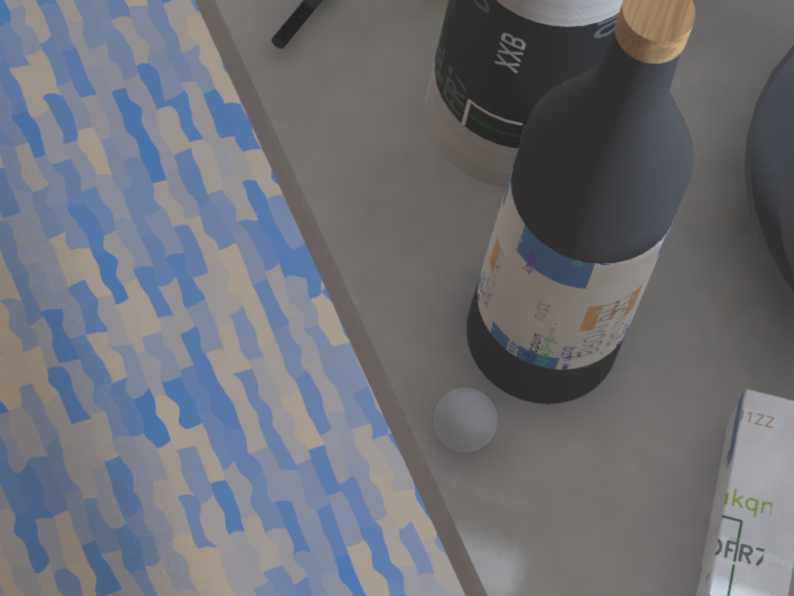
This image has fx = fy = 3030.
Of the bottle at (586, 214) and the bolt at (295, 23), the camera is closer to the bottle.
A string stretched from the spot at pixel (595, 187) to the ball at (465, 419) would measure 0.18 metres.
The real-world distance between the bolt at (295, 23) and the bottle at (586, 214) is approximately 0.29 metres.
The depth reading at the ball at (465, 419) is 1.43 metres.
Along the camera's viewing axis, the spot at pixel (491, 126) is 1.48 metres out.
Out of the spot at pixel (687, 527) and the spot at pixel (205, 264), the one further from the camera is the spot at pixel (205, 264).
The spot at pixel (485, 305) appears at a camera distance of 1.44 metres.
